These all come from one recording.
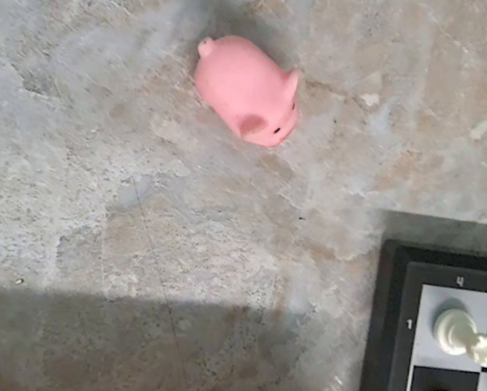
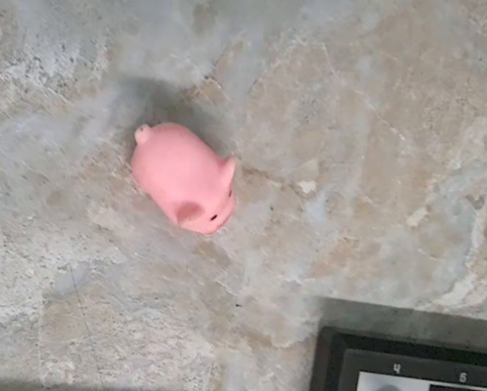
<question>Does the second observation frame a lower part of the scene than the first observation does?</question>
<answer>no</answer>
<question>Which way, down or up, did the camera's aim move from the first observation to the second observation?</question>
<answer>up</answer>
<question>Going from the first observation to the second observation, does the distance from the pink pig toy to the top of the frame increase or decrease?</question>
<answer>increase</answer>
